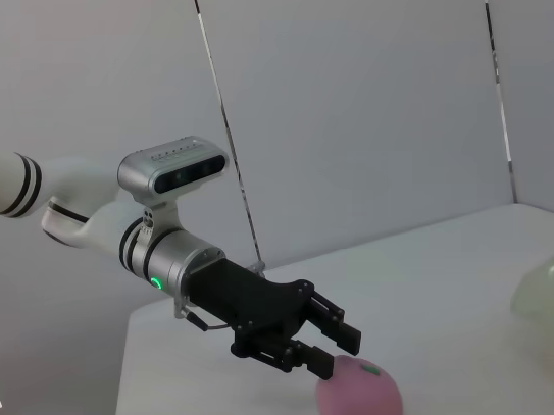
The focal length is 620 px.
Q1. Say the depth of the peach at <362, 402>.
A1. It's about 44.2 cm away.

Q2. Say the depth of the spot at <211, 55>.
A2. It's about 82.4 cm away.

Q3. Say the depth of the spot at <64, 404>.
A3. It's about 87.5 cm away.

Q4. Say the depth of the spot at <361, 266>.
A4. It's about 79.7 cm away.

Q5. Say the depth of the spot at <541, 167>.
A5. It's about 84.2 cm away.

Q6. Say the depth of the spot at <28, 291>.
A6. It's about 83.7 cm away.

